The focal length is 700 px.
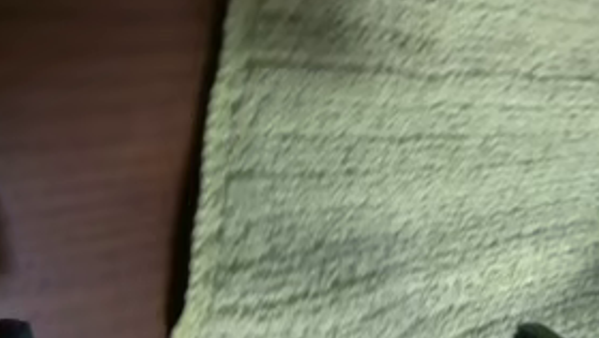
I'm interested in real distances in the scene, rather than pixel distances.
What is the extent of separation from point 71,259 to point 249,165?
0.035 metres

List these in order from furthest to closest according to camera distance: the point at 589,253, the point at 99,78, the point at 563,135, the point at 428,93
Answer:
the point at 589,253 > the point at 563,135 > the point at 428,93 > the point at 99,78

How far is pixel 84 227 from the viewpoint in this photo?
10.9 cm

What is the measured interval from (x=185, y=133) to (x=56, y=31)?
0.094ft

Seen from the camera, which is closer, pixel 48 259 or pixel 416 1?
pixel 48 259

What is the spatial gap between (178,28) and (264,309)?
61 millimetres

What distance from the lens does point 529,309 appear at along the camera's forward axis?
206 mm

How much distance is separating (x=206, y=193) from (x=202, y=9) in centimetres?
3.2

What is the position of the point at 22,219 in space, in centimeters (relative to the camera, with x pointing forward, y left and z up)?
(10.2, 4.1, -0.7)

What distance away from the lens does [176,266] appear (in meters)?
0.124

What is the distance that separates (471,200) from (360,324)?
0.042 metres

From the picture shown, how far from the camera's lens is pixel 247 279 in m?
0.135

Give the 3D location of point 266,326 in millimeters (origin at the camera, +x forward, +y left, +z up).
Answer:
(142, 7, -31)

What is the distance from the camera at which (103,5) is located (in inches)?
3.82

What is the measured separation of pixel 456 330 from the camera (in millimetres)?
186

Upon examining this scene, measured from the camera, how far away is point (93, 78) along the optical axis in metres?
0.101

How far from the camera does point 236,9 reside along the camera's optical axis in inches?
4.36

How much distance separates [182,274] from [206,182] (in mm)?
18

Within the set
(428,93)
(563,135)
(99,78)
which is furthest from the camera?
(563,135)

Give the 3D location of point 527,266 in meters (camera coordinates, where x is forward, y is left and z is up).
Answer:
(0.202, -0.064, -0.027)

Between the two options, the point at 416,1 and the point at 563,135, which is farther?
the point at 563,135

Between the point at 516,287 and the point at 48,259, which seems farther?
the point at 516,287

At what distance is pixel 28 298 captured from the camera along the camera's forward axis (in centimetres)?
10.8
